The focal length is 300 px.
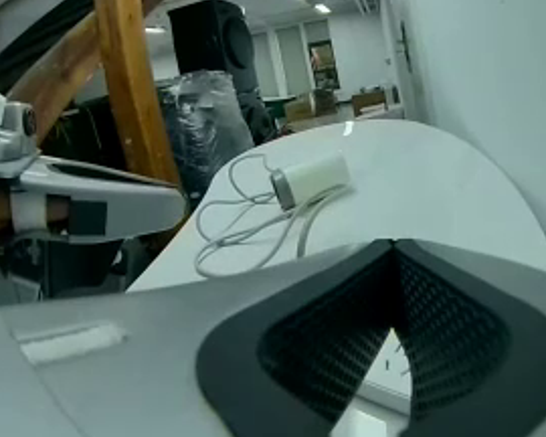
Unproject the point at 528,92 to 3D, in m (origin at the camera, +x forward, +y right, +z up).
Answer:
(0.225, 0.259, 0.115)

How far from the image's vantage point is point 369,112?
3776 mm

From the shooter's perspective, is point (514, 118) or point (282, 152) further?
point (282, 152)

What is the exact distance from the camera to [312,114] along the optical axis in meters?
4.111

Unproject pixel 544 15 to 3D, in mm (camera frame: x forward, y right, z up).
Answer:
(148, 221, 158)

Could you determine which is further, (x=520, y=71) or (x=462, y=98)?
(x=462, y=98)

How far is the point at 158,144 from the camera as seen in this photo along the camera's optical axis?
4.613ft

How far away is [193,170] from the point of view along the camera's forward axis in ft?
6.021

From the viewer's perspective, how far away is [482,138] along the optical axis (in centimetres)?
43.5

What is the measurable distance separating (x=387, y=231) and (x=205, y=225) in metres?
0.311

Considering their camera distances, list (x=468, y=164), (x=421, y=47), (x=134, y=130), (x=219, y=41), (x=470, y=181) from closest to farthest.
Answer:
(x=470, y=181) < (x=468, y=164) < (x=421, y=47) < (x=134, y=130) < (x=219, y=41)

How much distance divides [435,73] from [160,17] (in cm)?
518.8

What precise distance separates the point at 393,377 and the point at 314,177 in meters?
0.336

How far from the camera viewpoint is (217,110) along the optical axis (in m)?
1.808

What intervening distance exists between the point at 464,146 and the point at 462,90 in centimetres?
12.1

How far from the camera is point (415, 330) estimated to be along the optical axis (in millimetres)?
99

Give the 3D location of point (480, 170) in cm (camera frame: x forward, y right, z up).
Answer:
(39.8, 30.6, 5.3)

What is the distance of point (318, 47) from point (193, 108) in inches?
106.19

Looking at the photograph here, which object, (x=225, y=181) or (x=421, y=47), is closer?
(x=225, y=181)

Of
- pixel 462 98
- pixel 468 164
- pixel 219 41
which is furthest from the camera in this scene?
pixel 219 41

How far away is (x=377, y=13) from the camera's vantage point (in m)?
3.153

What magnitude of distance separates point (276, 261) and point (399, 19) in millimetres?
1705

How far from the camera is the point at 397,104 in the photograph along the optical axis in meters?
3.705
